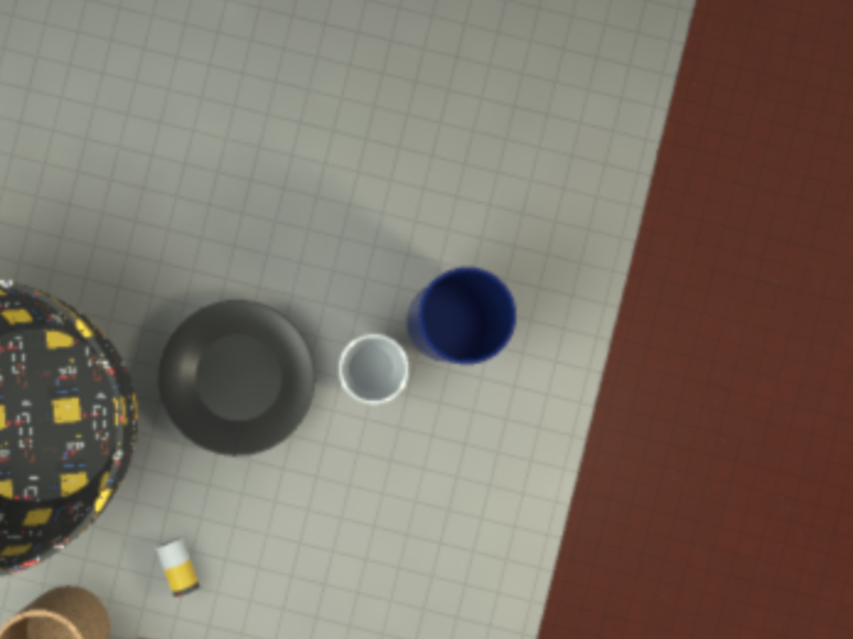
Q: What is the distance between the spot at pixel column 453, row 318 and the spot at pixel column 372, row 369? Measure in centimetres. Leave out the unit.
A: 9.2
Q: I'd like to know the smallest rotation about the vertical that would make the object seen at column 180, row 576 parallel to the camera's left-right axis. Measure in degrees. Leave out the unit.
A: 69
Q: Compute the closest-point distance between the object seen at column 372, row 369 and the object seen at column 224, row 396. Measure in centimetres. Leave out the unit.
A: 2.6
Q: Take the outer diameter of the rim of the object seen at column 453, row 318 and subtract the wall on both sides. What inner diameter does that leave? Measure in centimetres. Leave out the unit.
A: 7.4
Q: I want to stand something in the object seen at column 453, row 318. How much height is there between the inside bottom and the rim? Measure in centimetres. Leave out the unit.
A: 13.2
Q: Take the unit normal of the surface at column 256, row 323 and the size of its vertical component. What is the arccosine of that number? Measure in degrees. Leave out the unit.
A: 28
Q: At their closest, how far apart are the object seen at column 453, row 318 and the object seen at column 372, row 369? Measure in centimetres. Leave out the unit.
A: 1.5
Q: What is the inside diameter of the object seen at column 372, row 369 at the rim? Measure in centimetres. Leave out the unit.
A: 5.7
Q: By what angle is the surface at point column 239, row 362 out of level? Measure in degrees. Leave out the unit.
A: 0
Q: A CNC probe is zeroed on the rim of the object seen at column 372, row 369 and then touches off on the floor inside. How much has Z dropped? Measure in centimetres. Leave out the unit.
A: 5.5
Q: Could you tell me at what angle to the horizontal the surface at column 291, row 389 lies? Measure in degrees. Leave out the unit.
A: 27
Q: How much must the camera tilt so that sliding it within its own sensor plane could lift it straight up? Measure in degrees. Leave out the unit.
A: 84
